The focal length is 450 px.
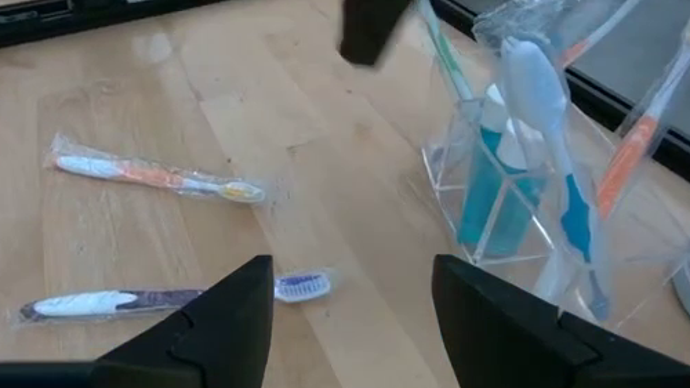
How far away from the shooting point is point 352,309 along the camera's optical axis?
261 millimetres

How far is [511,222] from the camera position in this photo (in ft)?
0.867

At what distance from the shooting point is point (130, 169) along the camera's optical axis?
1.069 ft

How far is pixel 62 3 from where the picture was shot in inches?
19.90

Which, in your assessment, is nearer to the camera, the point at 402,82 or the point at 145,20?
the point at 402,82

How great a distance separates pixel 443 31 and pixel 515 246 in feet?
1.030

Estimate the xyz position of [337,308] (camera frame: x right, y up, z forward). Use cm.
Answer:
(-0.5, -6.7, 26.1)

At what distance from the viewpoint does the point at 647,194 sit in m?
0.336

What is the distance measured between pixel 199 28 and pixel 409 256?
1.257 ft

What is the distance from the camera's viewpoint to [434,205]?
0.322m

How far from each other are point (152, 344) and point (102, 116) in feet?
1.270

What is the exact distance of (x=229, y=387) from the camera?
6.8 cm

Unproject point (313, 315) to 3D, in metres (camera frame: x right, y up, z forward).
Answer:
(-0.018, -0.070, 0.257)

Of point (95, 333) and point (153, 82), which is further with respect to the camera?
point (153, 82)

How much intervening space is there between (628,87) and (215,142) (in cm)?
212.8

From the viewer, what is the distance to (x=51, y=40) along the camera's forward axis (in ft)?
1.581

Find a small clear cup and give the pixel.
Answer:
(494, 207)

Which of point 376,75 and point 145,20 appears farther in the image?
point 145,20
